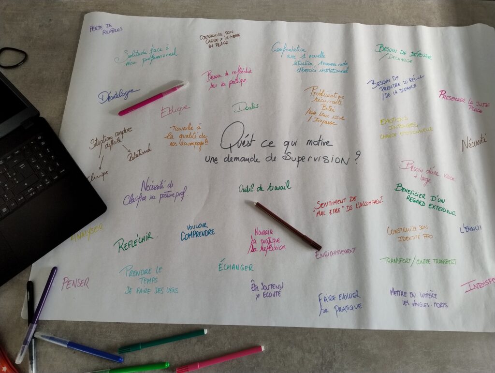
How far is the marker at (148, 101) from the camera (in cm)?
71.1
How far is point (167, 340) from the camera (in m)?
0.568
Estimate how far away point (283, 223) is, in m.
0.631
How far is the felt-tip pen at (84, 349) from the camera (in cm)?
56.7
